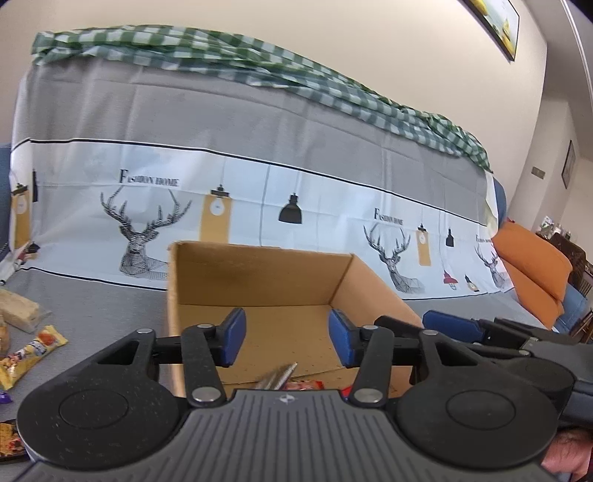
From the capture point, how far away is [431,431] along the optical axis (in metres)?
0.044

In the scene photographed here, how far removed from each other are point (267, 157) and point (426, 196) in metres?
0.547

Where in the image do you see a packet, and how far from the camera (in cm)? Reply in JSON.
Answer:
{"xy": [296, 383], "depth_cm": 31.0}

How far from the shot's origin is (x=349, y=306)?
0.437 metres

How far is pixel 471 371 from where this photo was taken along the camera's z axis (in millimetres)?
61

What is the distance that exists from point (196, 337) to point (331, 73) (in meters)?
0.836

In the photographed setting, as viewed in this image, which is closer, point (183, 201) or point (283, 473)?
point (283, 473)

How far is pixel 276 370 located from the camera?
1.049 feet

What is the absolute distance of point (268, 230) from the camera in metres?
0.610

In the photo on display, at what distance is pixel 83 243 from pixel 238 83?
454 millimetres

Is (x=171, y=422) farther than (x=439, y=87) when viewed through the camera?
No

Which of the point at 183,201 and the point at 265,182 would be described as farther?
the point at 265,182

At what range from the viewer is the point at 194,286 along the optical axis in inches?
14.20

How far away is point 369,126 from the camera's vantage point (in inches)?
26.69

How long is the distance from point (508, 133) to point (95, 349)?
1.943 m

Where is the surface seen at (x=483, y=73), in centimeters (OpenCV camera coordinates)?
(95.4, -85.4, 88.9)

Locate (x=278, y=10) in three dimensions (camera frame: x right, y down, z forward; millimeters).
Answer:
(-28, -677, 569)

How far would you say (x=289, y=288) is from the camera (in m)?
0.422
